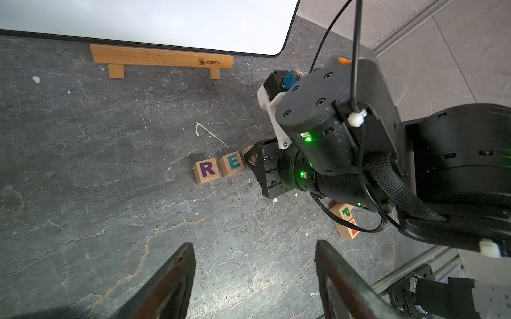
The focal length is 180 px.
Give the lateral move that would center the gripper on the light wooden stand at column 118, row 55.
left by 17.7 cm

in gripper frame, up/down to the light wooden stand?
up by 8.9 cm

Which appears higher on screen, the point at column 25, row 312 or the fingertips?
the fingertips

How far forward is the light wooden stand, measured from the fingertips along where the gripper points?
roughly 19.7 cm

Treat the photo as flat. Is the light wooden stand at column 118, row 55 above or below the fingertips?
above

